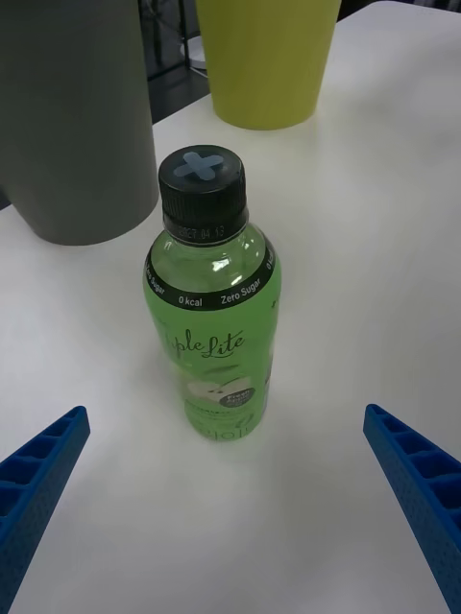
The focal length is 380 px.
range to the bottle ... 155 mm
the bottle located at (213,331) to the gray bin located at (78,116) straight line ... 247 mm
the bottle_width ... 59 mm
